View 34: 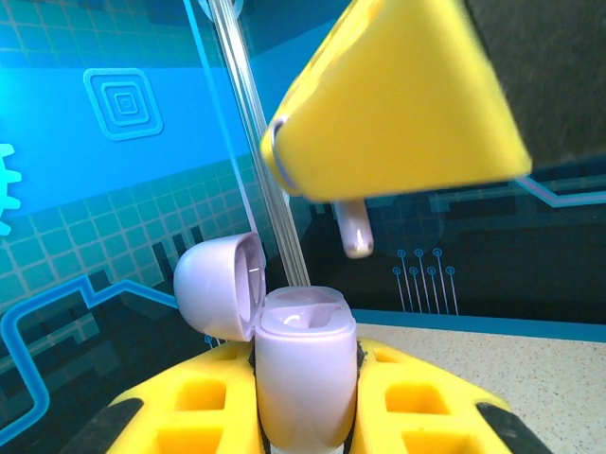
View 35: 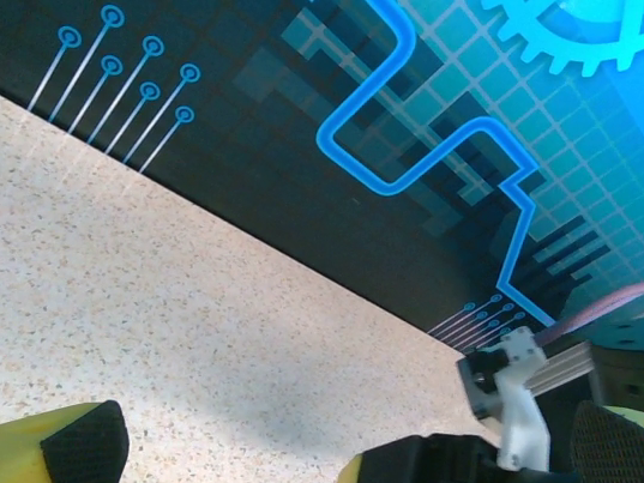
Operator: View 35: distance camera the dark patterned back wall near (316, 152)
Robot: I'd estimate 0.511m.
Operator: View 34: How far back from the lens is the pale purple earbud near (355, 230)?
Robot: Depth: 0.072m.
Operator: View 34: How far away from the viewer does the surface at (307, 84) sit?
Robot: Estimated at 0.085m.
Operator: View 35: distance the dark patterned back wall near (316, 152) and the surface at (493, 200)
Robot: I get 0.235m.
